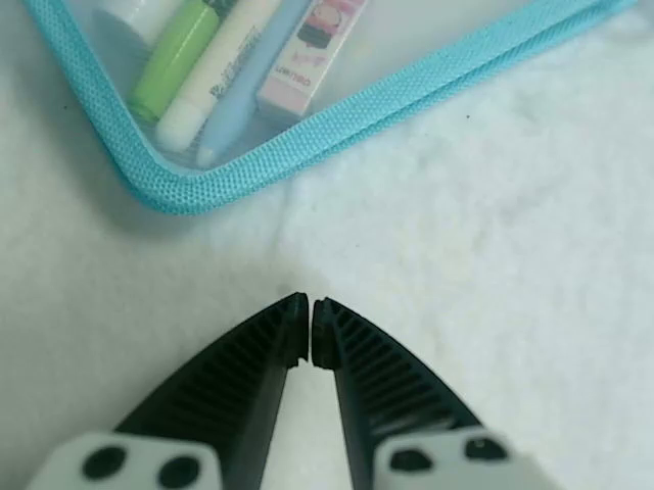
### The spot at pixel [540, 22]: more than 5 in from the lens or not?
yes

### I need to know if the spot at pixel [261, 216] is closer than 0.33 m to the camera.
yes

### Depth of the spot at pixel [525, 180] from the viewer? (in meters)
The spot at pixel [525, 180] sits 0.162 m from the camera.

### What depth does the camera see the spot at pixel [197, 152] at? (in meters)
The distance between the lens and the spot at pixel [197, 152] is 0.148 m.

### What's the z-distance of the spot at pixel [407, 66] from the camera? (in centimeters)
In this image, the depth of the spot at pixel [407, 66] is roughly 15.2 cm.

